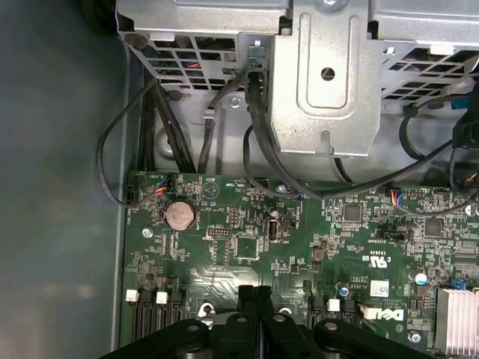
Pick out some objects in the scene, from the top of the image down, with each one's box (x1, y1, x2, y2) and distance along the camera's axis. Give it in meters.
1. silver metal bracket: [269, 0, 383, 156], 0.130 m
2. black cable: [198, 72, 247, 174], 0.184 m
3. black cable: [247, 73, 452, 200], 0.147 m
4. black plastic connector: [452, 82, 479, 150], 0.159 m
5. black cable: [152, 84, 196, 173], 0.217 m
6. black cable: [144, 92, 156, 171], 0.228 m
7. black cable: [399, 95, 469, 171], 0.199 m
8. black cable: [449, 149, 479, 205], 0.204 m
9. black cable: [334, 158, 353, 182], 0.215 m
10. green circuit board: [120, 172, 479, 354], 0.211 m
11. black square chip: [344, 205, 361, 222], 0.211 m
12. black square chip: [424, 219, 442, 237], 0.209 m
13. silver heat sink: [435, 289, 479, 356], 0.200 m
14. black plastic connector: [139, 290, 156, 304], 0.197 m

